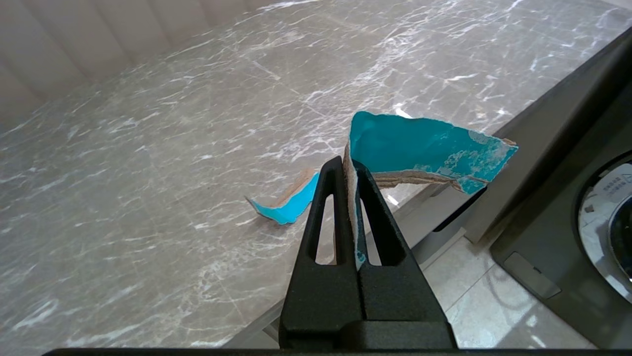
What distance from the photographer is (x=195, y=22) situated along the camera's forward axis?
1.980 feet

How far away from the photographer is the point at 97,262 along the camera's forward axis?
34.9 centimetres

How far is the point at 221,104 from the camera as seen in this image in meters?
0.484

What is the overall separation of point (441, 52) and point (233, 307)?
1.548ft

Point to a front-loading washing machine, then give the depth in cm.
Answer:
[582, 237], 77.8 cm

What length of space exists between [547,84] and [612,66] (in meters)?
0.255

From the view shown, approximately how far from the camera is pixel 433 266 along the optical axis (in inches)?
46.01

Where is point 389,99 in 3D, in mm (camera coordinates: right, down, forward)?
(103, -120, 453)

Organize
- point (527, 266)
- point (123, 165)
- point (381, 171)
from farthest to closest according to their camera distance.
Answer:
point (527, 266), point (123, 165), point (381, 171)

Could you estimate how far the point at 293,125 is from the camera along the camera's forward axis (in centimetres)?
44.1

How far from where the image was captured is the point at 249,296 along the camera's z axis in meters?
0.311

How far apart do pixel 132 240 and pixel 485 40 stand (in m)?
0.582

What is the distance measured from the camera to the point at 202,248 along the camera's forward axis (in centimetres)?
34.6

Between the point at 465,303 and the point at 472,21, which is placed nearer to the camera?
the point at 472,21

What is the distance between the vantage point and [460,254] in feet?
3.888

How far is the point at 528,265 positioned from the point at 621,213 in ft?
1.242

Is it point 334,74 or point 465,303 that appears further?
point 465,303

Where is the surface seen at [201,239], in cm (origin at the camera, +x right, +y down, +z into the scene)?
(-12.7, 6.2, 35.2)
